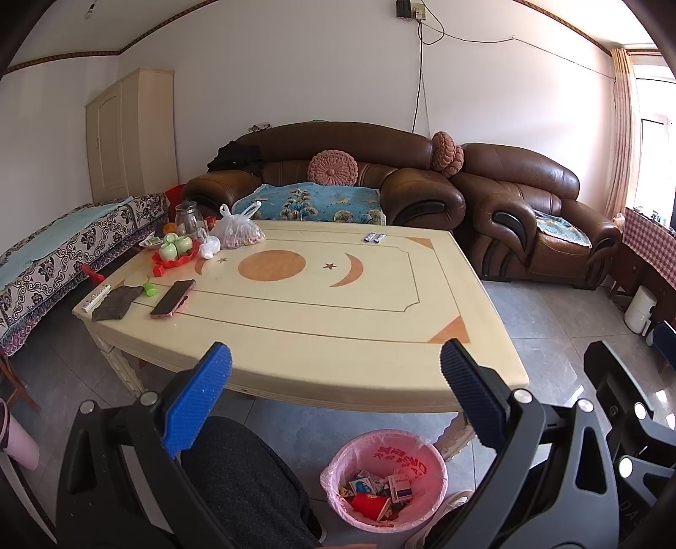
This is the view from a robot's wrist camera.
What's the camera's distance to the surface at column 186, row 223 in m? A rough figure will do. 0.9 m, roughly.
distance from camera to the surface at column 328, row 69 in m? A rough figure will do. Its depth is about 1.8 m.
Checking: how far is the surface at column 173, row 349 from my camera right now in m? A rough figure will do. The surface at column 173, row 349 sits about 0.5 m away.
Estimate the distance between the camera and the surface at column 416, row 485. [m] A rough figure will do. Roughly 0.5 m from the viewpoint.
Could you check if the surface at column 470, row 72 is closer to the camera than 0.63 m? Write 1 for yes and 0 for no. 0
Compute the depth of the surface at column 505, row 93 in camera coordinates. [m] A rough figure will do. Its depth is about 1.6 m.
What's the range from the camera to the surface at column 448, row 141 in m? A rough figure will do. The surface at column 448, row 141 sits about 1.7 m away.
